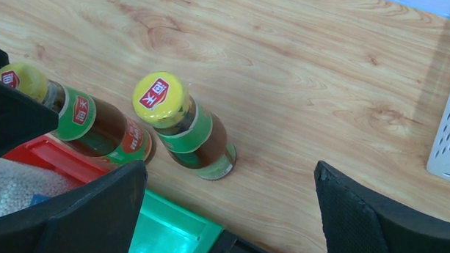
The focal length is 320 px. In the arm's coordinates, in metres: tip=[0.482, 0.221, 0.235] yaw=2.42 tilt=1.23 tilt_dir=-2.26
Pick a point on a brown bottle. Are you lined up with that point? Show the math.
Brown bottle: pixel (189, 127)
Going straight down, the gripper lands at: (252, 211)
Gap right in the image ≈ -0.031 m
Gap up in the image ≈ 0.038 m
Image right, in the arm's axes = (cos(yaw), sin(yaw)) = (cos(2.42), sin(2.42)) = (-0.751, 0.661)
Image up, in the arm's axes = (-sin(yaw), cos(yaw)) = (-0.661, -0.751)
Move = gap right · image right + gap up · image up = -0.031 · (-0.751, 0.661) + 0.038 · (-0.661, -0.751) = (-0.002, -0.049) m
New position = tip + move = (0.482, 0.221) + (-0.002, -0.049) = (0.480, 0.172) m
Length of the move = √((-0.002)² + (-0.049)²) = 0.049 m
Lined up (within 0.02 m)? 0.049 ≥ 0.02, so no
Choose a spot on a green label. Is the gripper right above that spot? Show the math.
Green label: pixel (76, 115)
Going straight down, the gripper lands at: (252, 211)
Gap right in the image ≈ -0.122 m
Gap up in the image ≈ 0.057 m
Image right, in the arm's axes = (cos(yaw), sin(yaw)) = (cos(2.42), sin(2.42)) = (-0.751, 0.661)
Image up, in the arm's axes = (-sin(yaw), cos(yaw)) = (-0.661, -0.751)
Move = gap right · image right + gap up · image up = -0.122 · (-0.751, 0.661) + 0.057 · (-0.661, -0.751) = (0.054, -0.123) m
New position = tip + move = (0.482, 0.221) + (0.054, -0.123) = (0.536, 0.098) m
Length of the move = √(0.054² + (-0.123)²) = 0.134 m
Lined up (within 0.02 m)? 0.134 ≥ 0.02, so no
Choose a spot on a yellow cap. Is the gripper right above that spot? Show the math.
Yellow cap: pixel (161, 98)
Going straight down, the gripper lands at: (252, 211)
Gap right in the image ≈ -0.040 m
Gap up in the image ≈ 0.046 m
Image right, in the arm's axes = (cos(yaw), sin(yaw)) = (cos(2.42), sin(2.42)) = (-0.751, 0.661)
Image up, in the arm's axes = (-sin(yaw), cos(yaw)) = (-0.661, -0.751)
Move = gap right · image right + gap up · image up = -0.040 · (-0.751, 0.661) + 0.046 · (-0.661, -0.751) = (0.000, -0.061) m
New position = tip + move = (0.482, 0.221) + (0.000, -0.061) = (0.482, 0.160) m
Length of the move = √(0.000² + (-0.061)²) = 0.061 m
Lined up (within 0.02 m)? 0.061 ≥ 0.02, so no
